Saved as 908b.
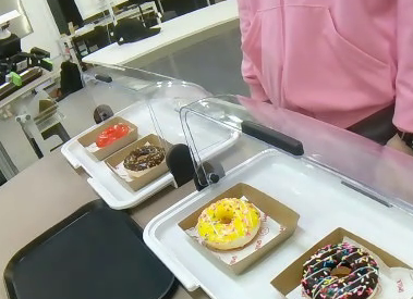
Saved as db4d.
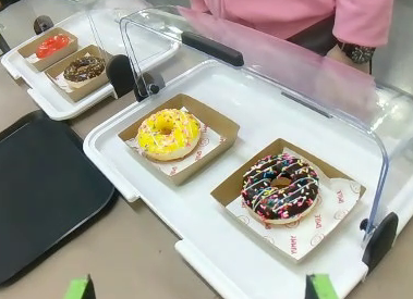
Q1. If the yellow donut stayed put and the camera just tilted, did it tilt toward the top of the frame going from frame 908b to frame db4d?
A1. No.

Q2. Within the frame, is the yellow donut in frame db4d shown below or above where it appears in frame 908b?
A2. Above.

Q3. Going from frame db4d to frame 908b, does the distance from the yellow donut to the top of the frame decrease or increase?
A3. Increase.

